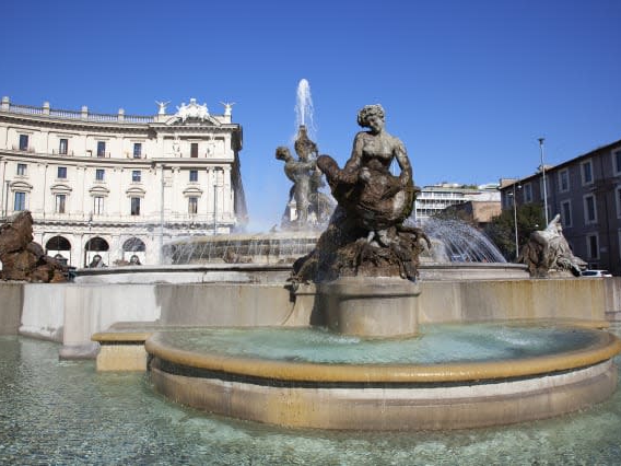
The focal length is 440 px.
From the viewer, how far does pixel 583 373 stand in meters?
3.23

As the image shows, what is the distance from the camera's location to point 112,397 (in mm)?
3785

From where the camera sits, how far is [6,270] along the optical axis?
30.2 feet

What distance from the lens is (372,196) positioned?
4768mm

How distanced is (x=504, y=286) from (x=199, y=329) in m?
3.92

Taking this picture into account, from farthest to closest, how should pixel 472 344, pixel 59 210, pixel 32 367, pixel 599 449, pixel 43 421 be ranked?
1. pixel 59 210
2. pixel 32 367
3. pixel 472 344
4. pixel 43 421
5. pixel 599 449

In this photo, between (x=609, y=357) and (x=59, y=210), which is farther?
(x=59, y=210)

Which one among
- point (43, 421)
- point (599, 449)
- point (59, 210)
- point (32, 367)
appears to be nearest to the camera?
point (599, 449)

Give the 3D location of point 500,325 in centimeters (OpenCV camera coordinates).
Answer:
(227, 111, 531)

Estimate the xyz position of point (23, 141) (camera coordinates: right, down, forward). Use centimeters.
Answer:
(-3700, -1177, 5741)

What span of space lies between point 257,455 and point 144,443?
0.75 meters

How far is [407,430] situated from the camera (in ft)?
9.29

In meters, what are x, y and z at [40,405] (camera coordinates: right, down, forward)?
(-2.16, 1.38, 3.58)

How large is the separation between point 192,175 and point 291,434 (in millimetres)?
61863

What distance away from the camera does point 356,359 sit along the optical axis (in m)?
3.32

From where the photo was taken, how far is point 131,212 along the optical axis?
60686mm

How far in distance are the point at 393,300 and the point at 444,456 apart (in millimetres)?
1947

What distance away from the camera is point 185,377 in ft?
11.3

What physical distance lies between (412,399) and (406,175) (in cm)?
288

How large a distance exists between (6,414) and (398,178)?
414 centimetres

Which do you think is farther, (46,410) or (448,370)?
(46,410)

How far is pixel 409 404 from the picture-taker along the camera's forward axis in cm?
283

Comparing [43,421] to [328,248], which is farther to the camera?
[328,248]
